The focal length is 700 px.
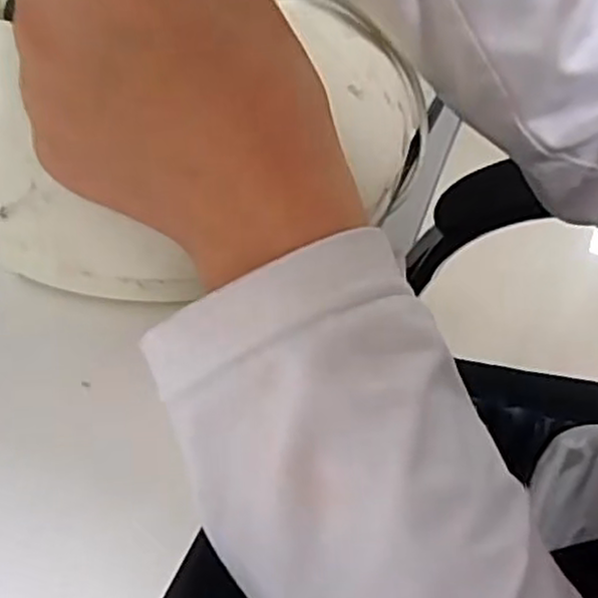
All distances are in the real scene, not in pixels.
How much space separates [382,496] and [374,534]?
0.035 ft

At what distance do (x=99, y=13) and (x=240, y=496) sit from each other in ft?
0.427

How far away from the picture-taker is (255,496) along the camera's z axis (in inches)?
7.53

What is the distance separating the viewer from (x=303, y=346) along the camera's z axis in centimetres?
18.0

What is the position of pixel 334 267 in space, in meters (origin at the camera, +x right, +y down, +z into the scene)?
(0.008, -0.007, 0.183)

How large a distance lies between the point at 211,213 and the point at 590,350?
115.7 centimetres

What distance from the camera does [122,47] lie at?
179mm

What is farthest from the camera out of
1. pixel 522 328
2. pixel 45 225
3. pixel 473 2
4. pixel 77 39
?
pixel 522 328

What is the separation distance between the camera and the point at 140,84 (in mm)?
182

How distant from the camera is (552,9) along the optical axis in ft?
0.830

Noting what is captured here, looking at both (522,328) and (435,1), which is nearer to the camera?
(435,1)

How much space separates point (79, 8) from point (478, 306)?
1.143 m

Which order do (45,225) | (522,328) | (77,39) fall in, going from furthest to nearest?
(522,328) → (45,225) → (77,39)

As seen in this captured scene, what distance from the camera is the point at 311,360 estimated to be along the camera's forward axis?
17.9cm

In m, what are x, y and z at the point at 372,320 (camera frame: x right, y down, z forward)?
(0.018, 0.006, 0.185)

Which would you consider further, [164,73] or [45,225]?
[45,225]

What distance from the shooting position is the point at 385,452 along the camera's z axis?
0.577 feet

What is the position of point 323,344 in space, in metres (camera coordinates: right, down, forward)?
(0.006, 0.012, 0.180)

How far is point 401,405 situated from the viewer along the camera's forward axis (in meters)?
0.180

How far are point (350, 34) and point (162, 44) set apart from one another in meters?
0.125

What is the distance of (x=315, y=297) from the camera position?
181mm

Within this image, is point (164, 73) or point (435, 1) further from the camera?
point (435, 1)

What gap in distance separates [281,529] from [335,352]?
0.173 ft
